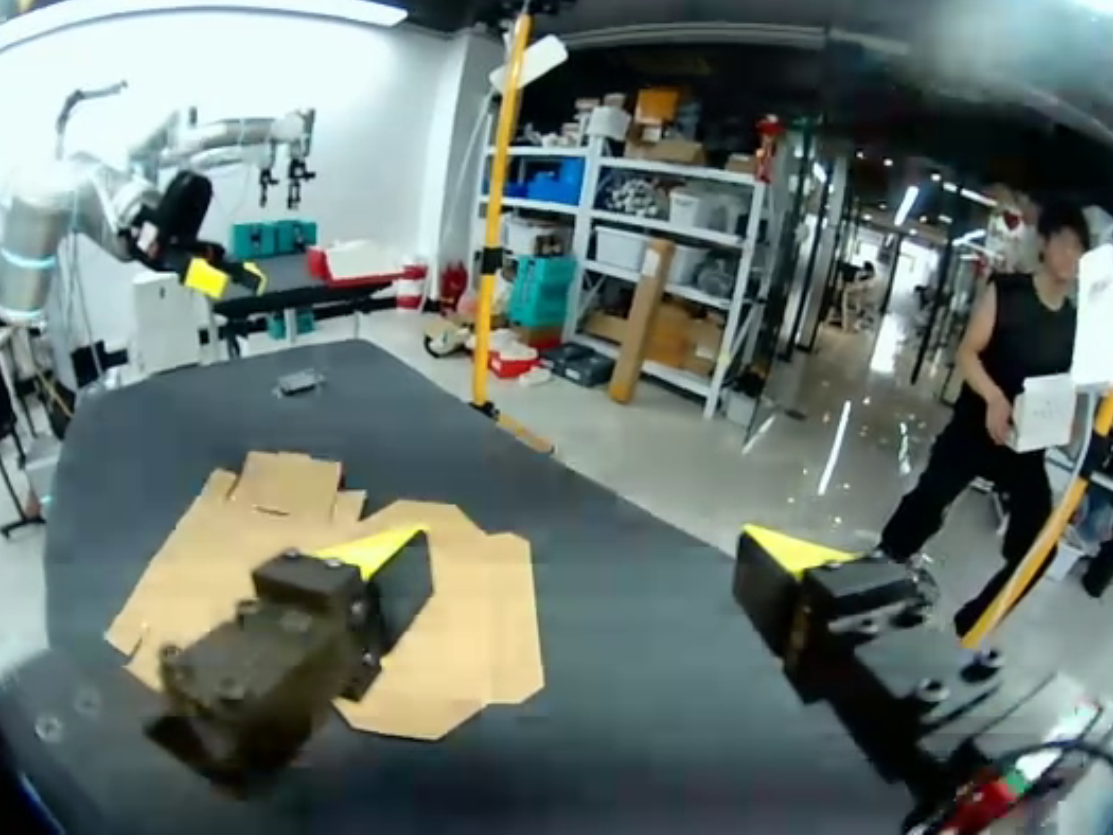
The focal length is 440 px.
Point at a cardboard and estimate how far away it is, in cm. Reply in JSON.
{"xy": [660, 253], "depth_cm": 246.4}
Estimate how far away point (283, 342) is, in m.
2.264
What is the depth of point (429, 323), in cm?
341.5
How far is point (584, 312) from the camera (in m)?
3.166
